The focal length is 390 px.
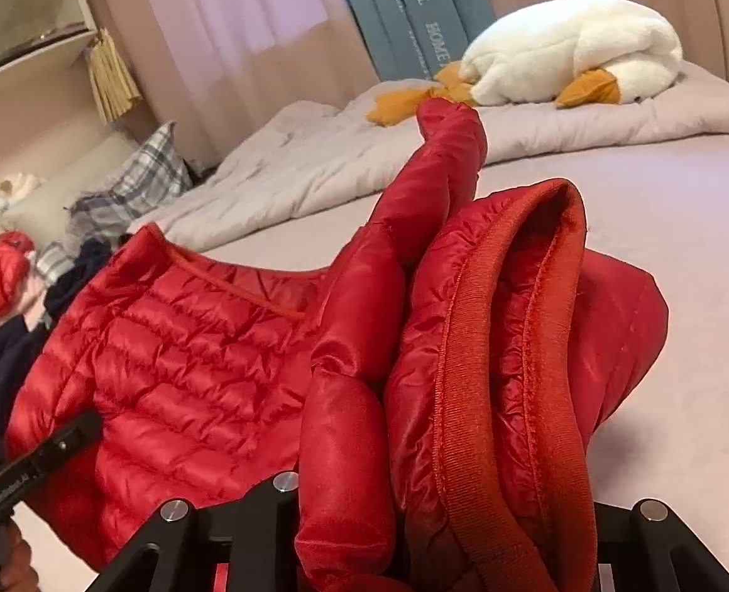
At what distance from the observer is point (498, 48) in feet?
2.056

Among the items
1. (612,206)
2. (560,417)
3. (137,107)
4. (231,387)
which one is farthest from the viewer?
(137,107)

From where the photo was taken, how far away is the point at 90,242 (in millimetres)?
843

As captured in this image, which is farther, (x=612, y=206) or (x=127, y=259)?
(x=612, y=206)

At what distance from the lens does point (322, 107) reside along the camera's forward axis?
4.407ft

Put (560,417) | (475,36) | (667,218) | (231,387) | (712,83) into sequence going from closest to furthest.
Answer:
(560,417), (231,387), (667,218), (712,83), (475,36)

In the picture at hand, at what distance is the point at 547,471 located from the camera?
5.6 centimetres

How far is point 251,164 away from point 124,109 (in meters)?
0.775

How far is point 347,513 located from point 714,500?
0.785ft

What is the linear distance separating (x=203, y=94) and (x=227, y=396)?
1.601 metres

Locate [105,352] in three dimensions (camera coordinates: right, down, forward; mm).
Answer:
(-194, 39, 239)

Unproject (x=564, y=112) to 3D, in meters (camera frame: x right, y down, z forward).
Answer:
(0.338, -0.329, 0.557)

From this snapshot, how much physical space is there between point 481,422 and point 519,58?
769 millimetres

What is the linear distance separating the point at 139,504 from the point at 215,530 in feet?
0.564

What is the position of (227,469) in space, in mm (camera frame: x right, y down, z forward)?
(-79, 94, 190)

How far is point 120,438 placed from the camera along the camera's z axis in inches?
8.18

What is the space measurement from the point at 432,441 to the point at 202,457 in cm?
18.2

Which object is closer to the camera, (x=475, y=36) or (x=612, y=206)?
(x=612, y=206)

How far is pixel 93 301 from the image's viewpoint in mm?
257

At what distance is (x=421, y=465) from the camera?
0.062 metres

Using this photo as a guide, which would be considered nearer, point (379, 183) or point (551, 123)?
point (551, 123)

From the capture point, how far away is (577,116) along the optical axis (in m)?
0.538

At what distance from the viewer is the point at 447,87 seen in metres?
0.845
